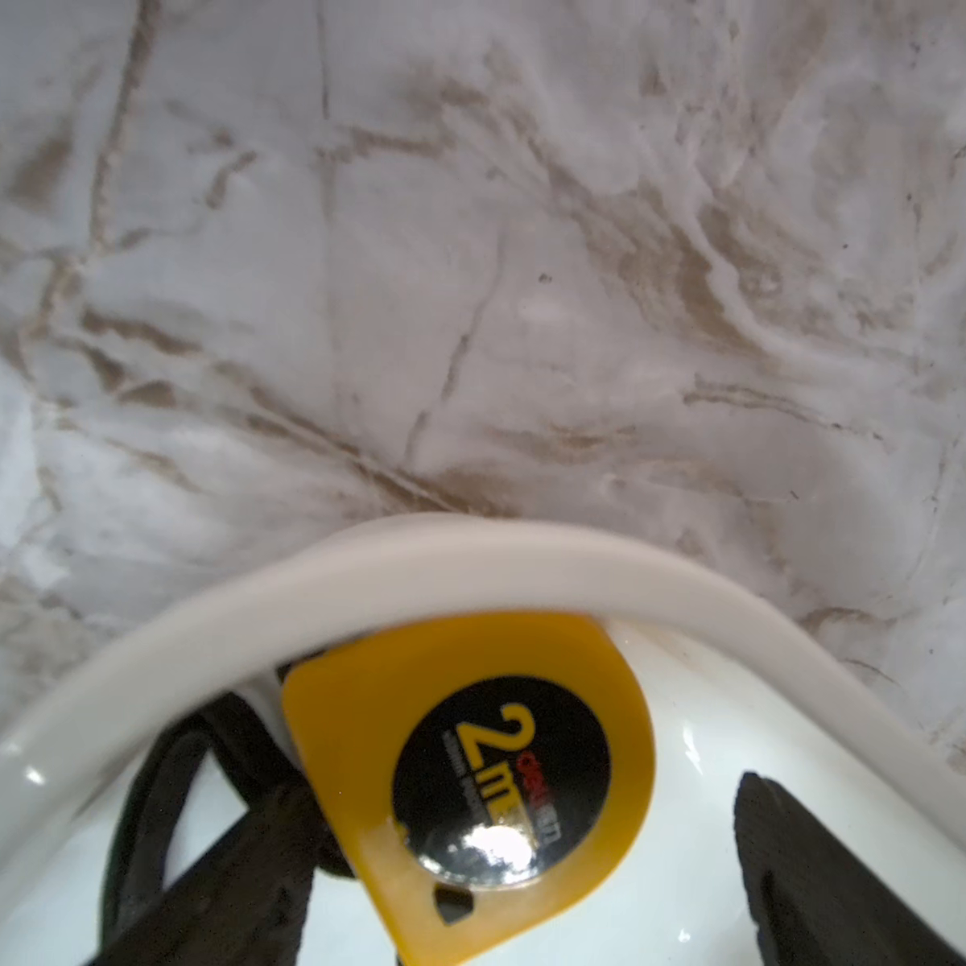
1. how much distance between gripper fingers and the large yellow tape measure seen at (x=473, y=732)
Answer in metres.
0.022 m
